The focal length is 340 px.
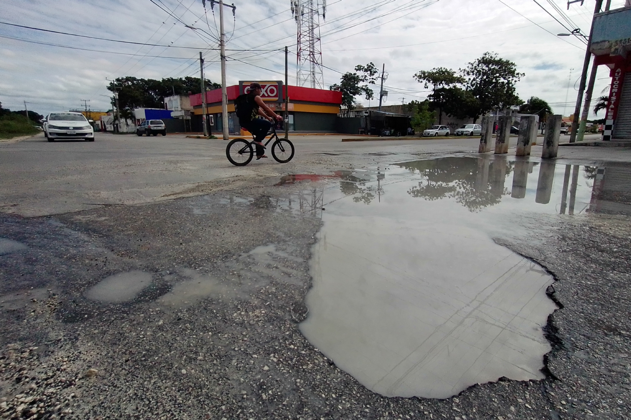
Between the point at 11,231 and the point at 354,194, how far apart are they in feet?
12.6

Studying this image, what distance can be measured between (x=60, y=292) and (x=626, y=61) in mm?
22654

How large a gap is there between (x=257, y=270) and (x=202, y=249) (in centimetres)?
65

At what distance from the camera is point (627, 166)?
7910 mm

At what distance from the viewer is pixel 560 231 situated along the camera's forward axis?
3.36m

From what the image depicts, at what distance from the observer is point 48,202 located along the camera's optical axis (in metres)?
4.13

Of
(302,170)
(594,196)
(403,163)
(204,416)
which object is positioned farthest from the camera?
(403,163)

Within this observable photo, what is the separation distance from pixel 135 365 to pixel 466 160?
9770 millimetres

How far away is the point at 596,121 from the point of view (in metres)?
66.3

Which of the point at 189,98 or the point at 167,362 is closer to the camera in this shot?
the point at 167,362

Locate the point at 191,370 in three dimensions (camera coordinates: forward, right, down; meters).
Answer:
(1.49, -0.55, 0.71)

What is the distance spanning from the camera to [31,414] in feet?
4.09

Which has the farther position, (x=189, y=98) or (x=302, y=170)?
(x=189, y=98)

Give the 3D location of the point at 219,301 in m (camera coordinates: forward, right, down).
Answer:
(2.04, -0.58, 0.55)

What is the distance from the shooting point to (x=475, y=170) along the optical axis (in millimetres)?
7605

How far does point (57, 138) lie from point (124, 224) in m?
16.1

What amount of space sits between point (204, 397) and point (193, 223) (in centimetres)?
234

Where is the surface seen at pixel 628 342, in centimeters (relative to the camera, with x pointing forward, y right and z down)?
(172, 159, 67)

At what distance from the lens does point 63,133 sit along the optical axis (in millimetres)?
15555

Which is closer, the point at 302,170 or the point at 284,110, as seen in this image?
the point at 302,170

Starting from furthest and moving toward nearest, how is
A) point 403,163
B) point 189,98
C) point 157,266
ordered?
point 189,98, point 403,163, point 157,266

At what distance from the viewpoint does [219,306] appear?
199cm

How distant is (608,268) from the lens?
2531mm
